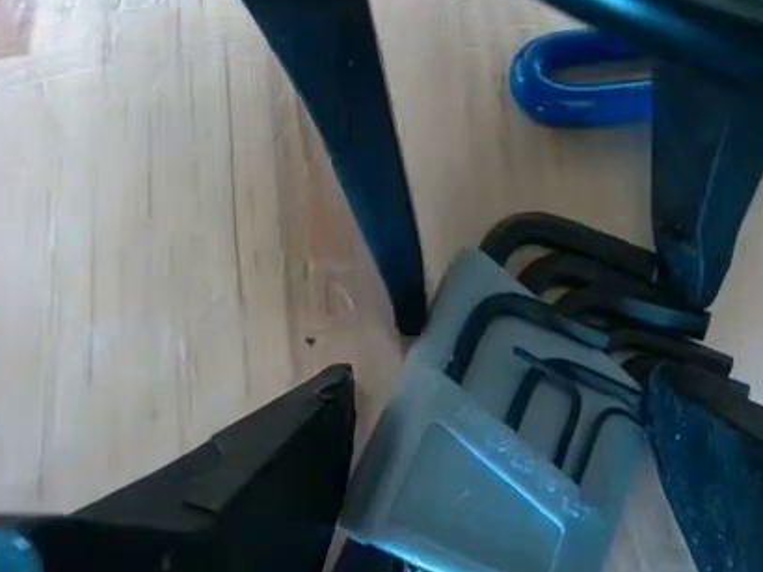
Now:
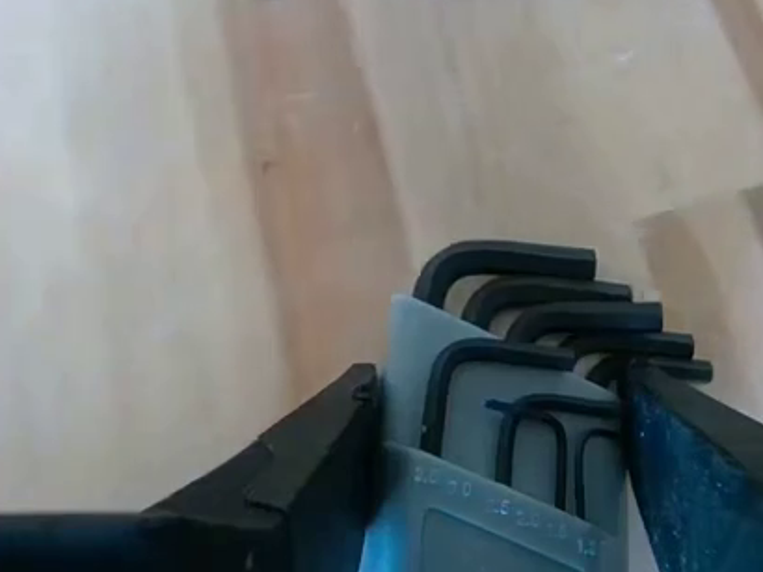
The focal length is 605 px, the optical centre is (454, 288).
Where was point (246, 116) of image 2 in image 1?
[292, 283]
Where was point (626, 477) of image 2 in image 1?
on the gripper
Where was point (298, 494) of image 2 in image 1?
on the gripper
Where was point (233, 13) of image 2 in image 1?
[286, 169]
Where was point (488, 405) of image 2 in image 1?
moved
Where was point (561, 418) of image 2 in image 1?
moved
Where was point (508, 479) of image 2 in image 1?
moved
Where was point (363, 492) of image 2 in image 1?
on the gripper
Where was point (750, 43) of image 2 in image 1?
out of view
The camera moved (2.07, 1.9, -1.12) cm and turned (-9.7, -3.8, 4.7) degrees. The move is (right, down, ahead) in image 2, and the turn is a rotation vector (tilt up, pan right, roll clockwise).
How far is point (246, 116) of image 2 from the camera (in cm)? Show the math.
In image 1: (292, 283)
Lens distortion: small
Without the rotation = (292, 283) rotated by (9.7, 3.8, -4.7) degrees = (328, 192)
Disparity in x = 328 - 246 = 82 px
Pixels from centre = 328 - 454 = -126 px
Depth = (focal length * move right - pixels from centre * move ahead) / disparity = (605 * 2.07 - (-126) * (-1.12)) / 82 = (1252.35 - 141.12) / 82 = 1111.23 / 82 = 13.6 cm
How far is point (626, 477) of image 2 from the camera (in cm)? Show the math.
In image 1: it moves with the camera, so can't triangulate
Depth by eye ~ 9.8 cm
